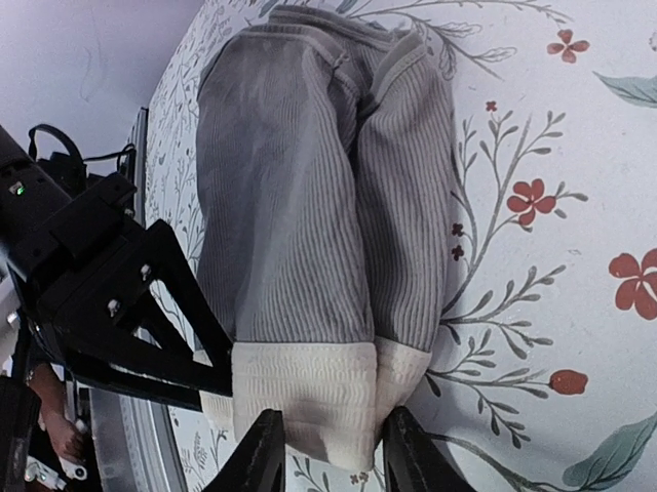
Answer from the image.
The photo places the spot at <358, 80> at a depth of 0.129 metres.
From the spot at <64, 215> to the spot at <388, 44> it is 0.143 metres.
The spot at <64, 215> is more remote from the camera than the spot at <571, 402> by 0.040 metres.
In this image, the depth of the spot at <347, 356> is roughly 0.093 metres.
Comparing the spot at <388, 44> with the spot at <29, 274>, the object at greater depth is the spot at <388, 44>.
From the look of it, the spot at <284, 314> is 0.110 metres from the camera.
